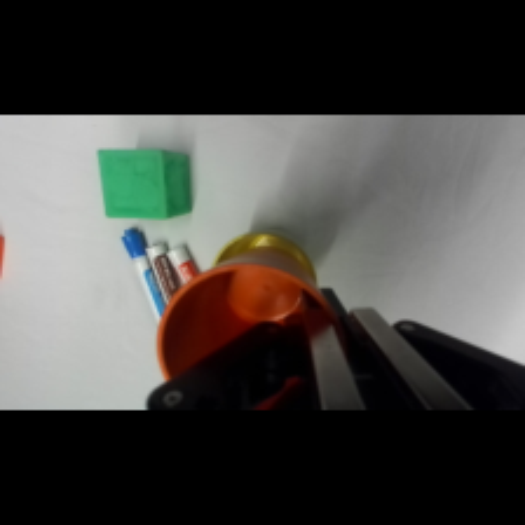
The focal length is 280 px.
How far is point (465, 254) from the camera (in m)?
0.256
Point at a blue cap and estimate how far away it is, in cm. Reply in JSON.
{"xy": [134, 242], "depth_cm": 28.5}
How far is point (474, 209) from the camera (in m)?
0.246
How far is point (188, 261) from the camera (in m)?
0.285
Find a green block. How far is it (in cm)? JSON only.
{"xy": [134, 183], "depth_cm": 23.1}
